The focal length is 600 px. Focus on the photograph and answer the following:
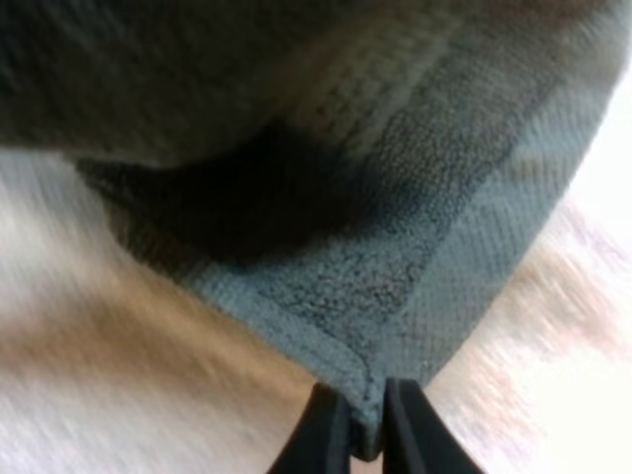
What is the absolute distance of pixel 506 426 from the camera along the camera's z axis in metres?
0.217

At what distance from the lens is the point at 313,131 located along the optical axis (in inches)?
6.70

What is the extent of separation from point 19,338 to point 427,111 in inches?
5.01

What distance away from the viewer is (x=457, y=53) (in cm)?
17.6

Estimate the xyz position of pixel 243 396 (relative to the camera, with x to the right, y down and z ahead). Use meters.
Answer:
(-0.024, 0.046, 0.183)

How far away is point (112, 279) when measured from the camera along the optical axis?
0.159 m

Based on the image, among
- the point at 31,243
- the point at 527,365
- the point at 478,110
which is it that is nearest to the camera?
the point at 31,243

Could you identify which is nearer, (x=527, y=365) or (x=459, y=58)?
(x=459, y=58)

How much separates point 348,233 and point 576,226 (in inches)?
3.12

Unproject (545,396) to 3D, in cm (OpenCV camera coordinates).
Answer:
(8.0, 5.4, 21.8)

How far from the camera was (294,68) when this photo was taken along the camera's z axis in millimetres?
159

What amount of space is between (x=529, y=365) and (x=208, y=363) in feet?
0.365

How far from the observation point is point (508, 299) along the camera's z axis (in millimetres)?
197

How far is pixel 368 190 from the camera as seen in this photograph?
173 mm

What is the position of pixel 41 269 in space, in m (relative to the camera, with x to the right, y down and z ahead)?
(-0.071, 0.006, 0.153)

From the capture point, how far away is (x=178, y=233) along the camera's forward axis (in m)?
0.162

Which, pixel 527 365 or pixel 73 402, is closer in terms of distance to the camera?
pixel 73 402

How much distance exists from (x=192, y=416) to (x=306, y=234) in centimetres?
6.5

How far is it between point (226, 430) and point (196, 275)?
54 mm

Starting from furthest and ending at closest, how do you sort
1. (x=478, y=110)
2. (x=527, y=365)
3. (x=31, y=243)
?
(x=527, y=365)
(x=478, y=110)
(x=31, y=243)

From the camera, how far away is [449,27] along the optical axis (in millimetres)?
173

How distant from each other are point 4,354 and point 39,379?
1.2 centimetres
